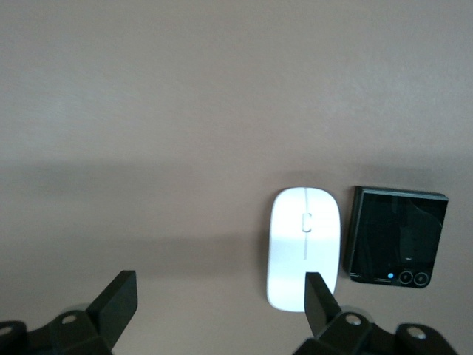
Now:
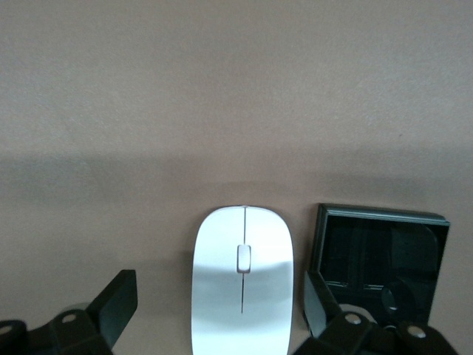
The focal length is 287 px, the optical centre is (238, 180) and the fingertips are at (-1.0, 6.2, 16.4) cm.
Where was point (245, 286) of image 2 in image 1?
[308, 241]
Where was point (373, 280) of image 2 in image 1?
[394, 240]
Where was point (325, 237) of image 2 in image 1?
[362, 209]
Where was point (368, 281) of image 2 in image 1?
[390, 240]
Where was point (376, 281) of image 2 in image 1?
[396, 240]
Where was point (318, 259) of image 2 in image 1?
[356, 225]
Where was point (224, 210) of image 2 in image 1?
[291, 190]
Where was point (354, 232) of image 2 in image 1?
[381, 204]
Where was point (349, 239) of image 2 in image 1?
[379, 209]
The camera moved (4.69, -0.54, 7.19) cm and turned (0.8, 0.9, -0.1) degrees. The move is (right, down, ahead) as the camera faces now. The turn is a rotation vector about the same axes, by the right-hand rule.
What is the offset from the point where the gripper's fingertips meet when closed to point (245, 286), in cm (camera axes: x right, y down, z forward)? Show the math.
Same point in image 1: (308, 241)
Lens distortion: small
Corrected for the turn = (308, 241) rotated by (-0.8, -0.9, 0.1) degrees = (303, 245)
Parallax in x = 303 - 245 = 58 px
Pixels from centre = 303 - 238 = 65 px
Depth = (focal length * move right - pixels from centre * move ahead) / parallax = (287 * 4.69 - 65 * 7.19) / 58 = (1346.03 - 467.35) / 58 = 878.68 / 58 = 15.1 cm
Right of the camera = (x - centre x) * depth / focal length = (245 - 238) * 15.1 / 287 = 0.4 cm
Down from the camera = (y - centre y) * depth / focal length = (286 - 180) * 15.1 / 287 = 5.6 cm
Offset = (right, down, depth) - fingertips = (0.4, 5.6, 15.1) - (-1.0, 6.2, 16.4) = (1.4, -0.6, -1.3) cm
Between the fingers? yes
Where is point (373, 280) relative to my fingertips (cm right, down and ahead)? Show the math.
Same point in image 1: (394, 240)
Lens distortion: small
Corrected for the turn = (394, 240) rotated by (-0.8, -0.9, 0.1) degrees = (389, 244)
Parallax in y = 244 - 280 = -36 px
Pixels from centre = 244 - 180 = 64 px
Depth = (focal length * move down - pixels from centre * move ahead) / parallax = (287 * (-0.54) - 64 * 7.19) / (-36) = (-154.98 - 460.16) / (-36) = -615.14 / (-36) = 17.1 cm
Right of the camera = (x - centre x) * depth / focal length = (373 - 238) * 17.1 / 287 = 8.0 cm
Down from the camera = (y - centre y) * depth / focal length = (280 - 180) * 17.1 / 287 = 6.0 cm
Offset = (right, down, depth) - fingertips = (8.0, 6.0, 17.1) - (-1.0, 6.2, 16.4) = (9.0, -0.2, 0.7) cm
Between the fingers? no
